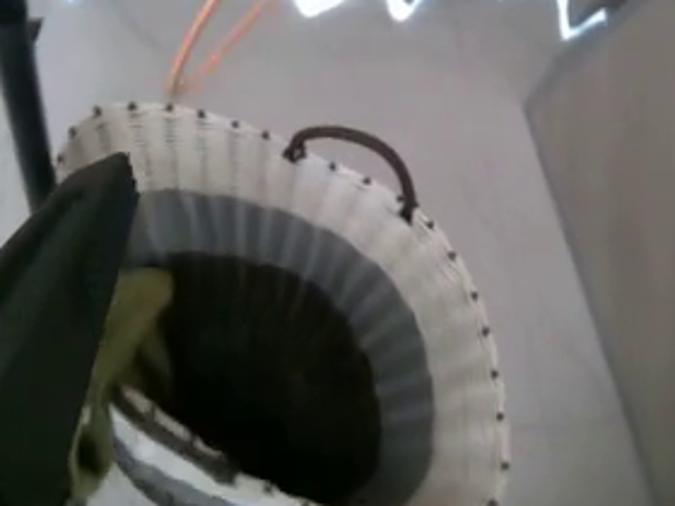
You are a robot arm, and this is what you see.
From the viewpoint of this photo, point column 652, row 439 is 1205 millimeters away.
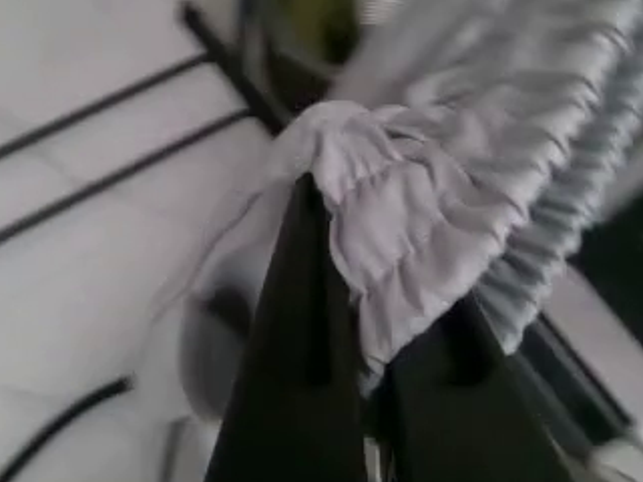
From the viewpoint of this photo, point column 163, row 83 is 1175 millimeters away.
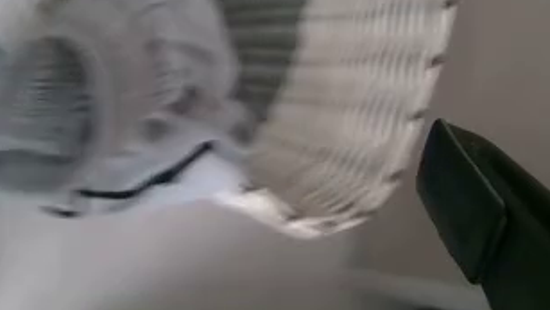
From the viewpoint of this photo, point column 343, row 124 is 461 millimeters away.
